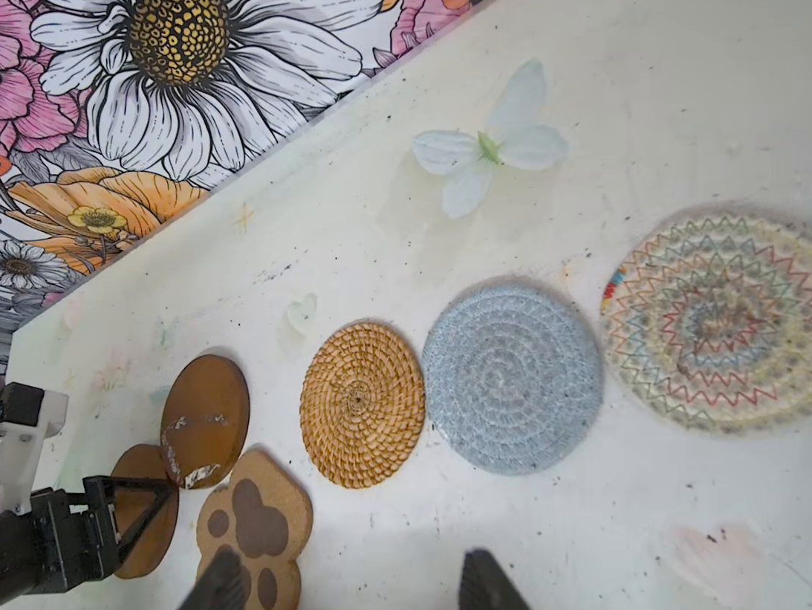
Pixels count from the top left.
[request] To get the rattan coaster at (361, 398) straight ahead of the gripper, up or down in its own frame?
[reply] The gripper should go down.
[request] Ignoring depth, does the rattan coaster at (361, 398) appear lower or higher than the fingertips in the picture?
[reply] In the picture, the rattan coaster at (361, 398) appears higher than the fingertips.
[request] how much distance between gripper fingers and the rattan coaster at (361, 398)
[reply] I'd put it at 10 in.
